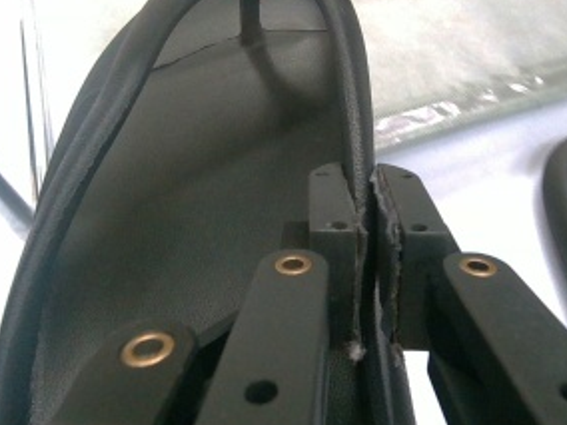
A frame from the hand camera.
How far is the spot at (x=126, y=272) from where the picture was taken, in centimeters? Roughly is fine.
About 16 centimeters.
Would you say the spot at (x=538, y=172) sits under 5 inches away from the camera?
No.
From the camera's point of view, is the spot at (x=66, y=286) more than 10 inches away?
No.
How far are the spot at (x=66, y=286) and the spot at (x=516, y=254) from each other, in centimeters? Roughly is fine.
My estimate is 19 centimeters.
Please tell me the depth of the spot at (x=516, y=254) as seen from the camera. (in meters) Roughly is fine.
It's about 0.20 meters away.
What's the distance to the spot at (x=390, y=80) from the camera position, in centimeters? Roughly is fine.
Roughly 26 centimeters from the viewpoint.
